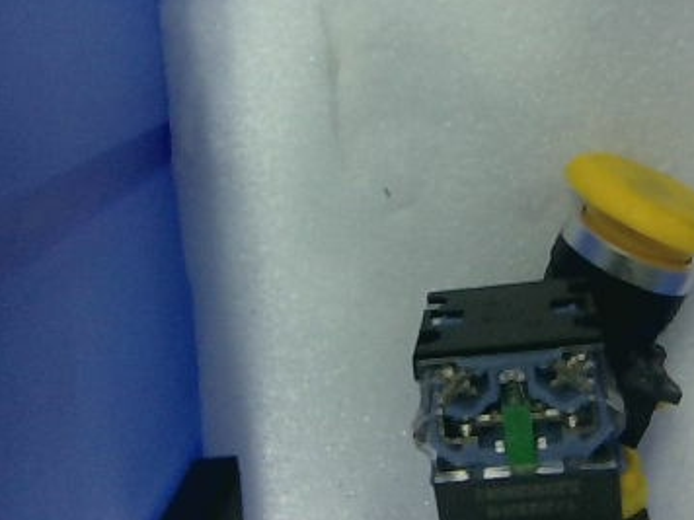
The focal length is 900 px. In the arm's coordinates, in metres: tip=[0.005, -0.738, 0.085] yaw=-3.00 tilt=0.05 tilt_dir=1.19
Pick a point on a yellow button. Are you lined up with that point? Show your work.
Yellow button: at (644, 201)
Going straight down, the gripper lands at: (510, 475)
Offset right in the image ~ 0.028 m
Offset up in the image ~ 0.045 m
Image right, in the arm's axes = (cos(yaw), sin(yaw)) = (cos(-3.00), sin(-3.00)) = (-0.990, -0.141)
Image up, in the arm's axes = (-sin(yaw), cos(yaw)) = (0.141, -0.990)
Move = offset right * image right + offset up * image up = 0.028 * (-0.990, -0.141) + 0.045 * (0.141, -0.990) = (-0.021, -0.048) m
Goal = tip + move = (0.005, -0.738) + (-0.021, -0.048) = (-0.016, -0.786) m
Distance to move = sqrt((-0.021)**2 + (-0.048)**2) = 0.052 m
Lined up (within 0.02 m)? 0.052 >= 0.02, so no
